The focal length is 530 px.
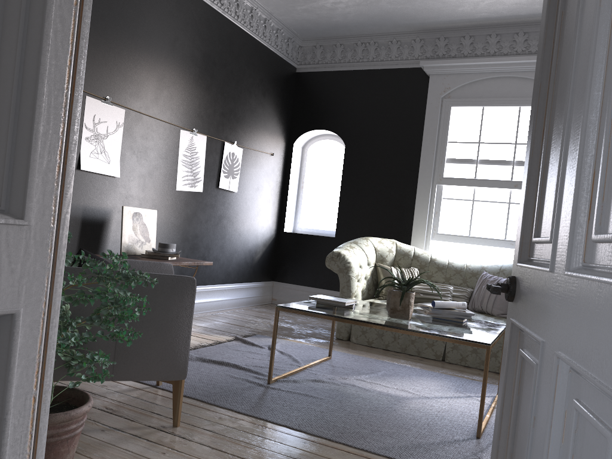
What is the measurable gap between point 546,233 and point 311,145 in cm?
688

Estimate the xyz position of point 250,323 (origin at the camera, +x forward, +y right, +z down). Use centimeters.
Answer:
(608, -64, 95)

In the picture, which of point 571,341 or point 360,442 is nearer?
point 571,341

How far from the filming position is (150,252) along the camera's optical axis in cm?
477

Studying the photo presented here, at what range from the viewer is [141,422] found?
2802 millimetres

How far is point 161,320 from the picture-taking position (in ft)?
8.79

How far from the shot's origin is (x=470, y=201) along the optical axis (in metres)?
6.70

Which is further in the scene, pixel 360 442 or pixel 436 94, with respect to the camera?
pixel 436 94

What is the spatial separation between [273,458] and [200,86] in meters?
4.53

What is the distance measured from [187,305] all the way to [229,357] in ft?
5.74

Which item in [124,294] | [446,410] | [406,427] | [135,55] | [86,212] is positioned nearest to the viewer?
[124,294]

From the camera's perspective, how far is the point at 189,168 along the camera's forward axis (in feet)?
19.5

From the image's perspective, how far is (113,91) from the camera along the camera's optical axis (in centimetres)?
487

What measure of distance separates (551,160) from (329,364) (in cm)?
335

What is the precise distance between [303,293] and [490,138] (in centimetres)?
328

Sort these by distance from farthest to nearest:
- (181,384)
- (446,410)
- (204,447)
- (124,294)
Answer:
1. (446,410)
2. (181,384)
3. (204,447)
4. (124,294)

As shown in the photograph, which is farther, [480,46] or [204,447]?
[480,46]

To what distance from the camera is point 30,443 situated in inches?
40.6

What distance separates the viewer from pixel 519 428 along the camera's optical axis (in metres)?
1.42

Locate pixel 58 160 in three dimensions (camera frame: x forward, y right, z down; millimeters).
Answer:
(1023, -478, -154)

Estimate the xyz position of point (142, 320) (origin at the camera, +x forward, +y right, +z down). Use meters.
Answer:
(2.65, -0.82, 0.40)

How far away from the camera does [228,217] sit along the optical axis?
671 cm

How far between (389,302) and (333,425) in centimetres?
102
